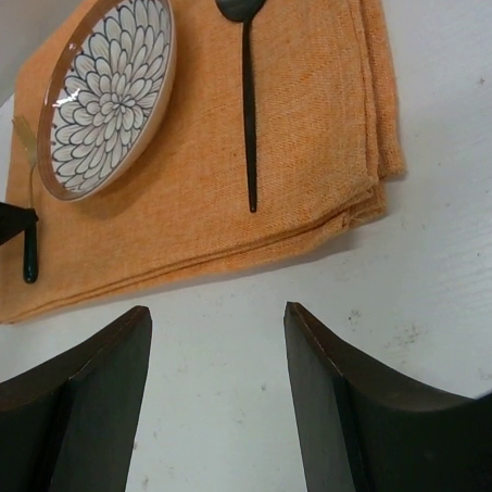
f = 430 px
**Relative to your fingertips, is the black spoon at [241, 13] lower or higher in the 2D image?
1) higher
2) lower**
1) higher

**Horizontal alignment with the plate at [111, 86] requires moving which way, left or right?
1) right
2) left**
2) left

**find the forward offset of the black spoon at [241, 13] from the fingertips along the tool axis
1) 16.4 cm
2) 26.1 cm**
2) 26.1 cm

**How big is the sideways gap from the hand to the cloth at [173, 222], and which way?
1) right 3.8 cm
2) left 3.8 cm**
2) left 3.8 cm

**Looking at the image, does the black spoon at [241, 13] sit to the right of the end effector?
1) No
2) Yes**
2) Yes

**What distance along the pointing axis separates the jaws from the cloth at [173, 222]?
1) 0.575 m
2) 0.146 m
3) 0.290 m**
2) 0.146 m

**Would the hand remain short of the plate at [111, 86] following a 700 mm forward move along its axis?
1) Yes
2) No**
2) No

